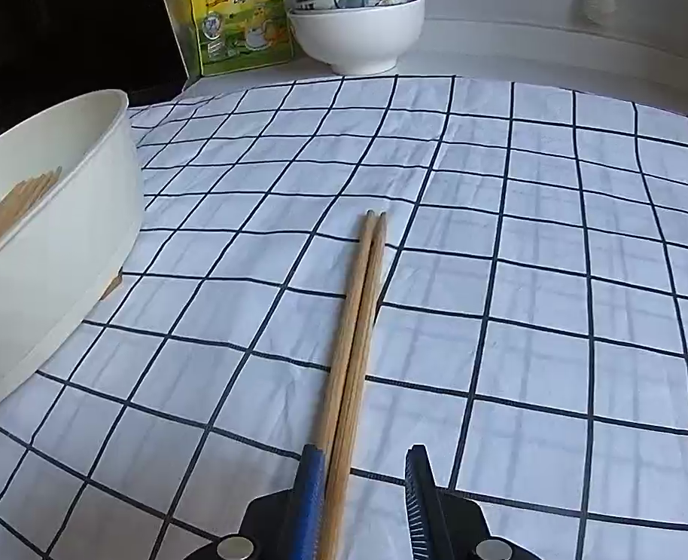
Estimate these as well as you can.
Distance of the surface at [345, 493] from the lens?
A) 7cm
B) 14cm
B
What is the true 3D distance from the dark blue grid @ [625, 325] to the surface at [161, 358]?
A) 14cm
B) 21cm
B
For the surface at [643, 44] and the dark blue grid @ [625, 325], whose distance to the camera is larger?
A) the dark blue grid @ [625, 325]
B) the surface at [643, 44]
B
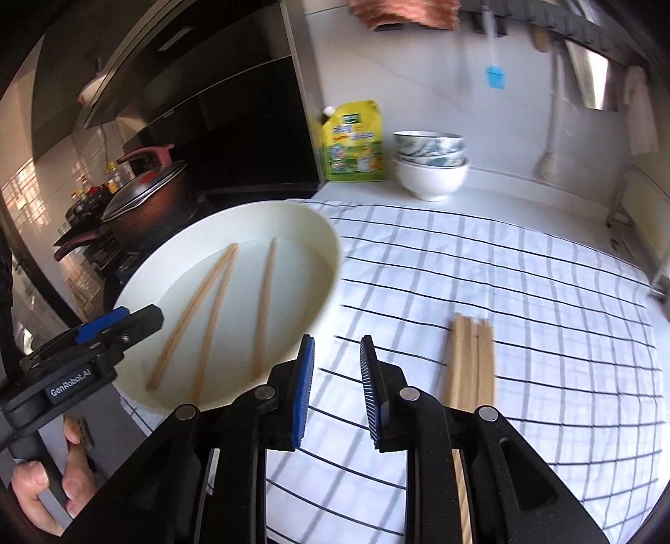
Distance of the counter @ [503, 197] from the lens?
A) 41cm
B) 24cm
A
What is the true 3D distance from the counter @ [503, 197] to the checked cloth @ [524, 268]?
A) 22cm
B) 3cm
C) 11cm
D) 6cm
A
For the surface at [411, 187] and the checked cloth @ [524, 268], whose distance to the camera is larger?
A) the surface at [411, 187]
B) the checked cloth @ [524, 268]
A
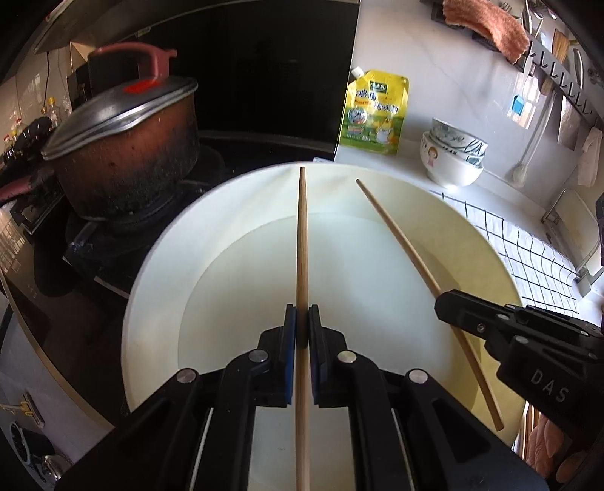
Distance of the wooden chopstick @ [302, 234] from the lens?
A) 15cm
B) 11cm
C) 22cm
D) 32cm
A
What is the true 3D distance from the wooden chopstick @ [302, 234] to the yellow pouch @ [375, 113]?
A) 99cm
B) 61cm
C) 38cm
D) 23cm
C
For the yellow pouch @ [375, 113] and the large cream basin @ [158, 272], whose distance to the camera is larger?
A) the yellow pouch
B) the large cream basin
A
